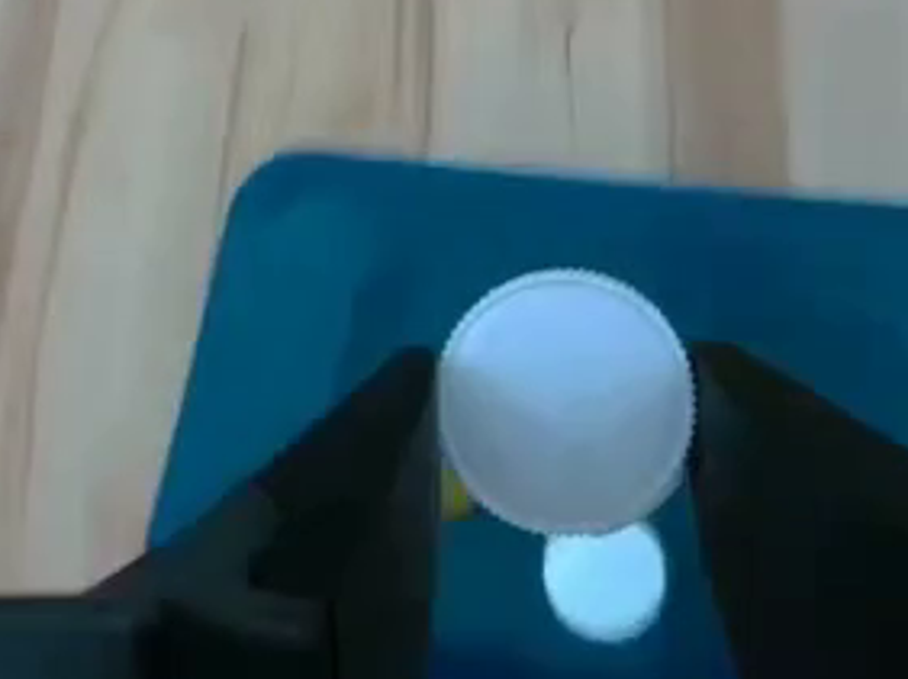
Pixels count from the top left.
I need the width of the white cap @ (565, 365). Roughly 0.9 inches.
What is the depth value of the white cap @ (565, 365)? Roughly 3.7 inches.
